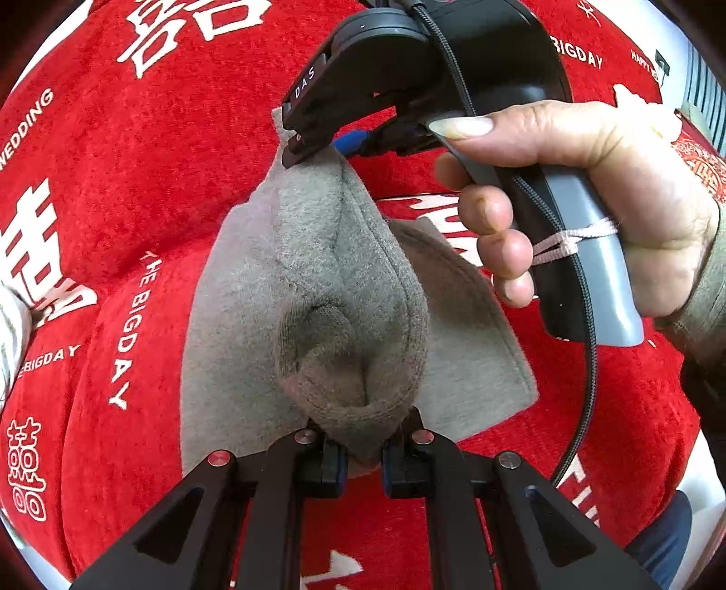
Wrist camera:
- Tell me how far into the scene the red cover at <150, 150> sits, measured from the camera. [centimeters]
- around 22.7 centimeters
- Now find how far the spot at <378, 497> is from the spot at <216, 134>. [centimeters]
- around 38.5 centimeters
